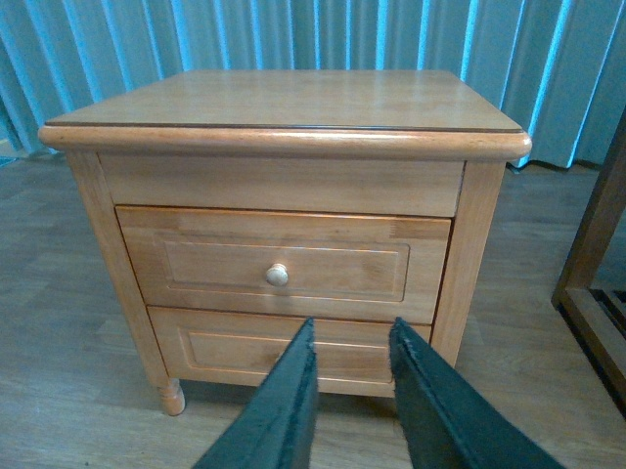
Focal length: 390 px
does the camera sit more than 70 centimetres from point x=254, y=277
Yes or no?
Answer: No.
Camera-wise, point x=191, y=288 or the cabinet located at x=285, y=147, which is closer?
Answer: The cabinet located at x=285, y=147.
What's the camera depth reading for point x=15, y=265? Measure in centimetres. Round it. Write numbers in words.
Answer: One hundred four centimetres.
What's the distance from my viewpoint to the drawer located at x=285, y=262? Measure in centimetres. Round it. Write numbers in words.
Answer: Forty-five centimetres.
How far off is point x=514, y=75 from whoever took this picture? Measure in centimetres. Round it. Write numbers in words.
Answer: One hundred forty-two centimetres.
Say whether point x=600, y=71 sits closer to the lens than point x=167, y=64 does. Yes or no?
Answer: Yes.
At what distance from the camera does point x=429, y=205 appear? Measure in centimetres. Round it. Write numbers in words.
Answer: Thirty-nine centimetres.
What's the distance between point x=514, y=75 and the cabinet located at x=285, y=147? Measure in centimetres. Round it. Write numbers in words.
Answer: One hundred forty centimetres.
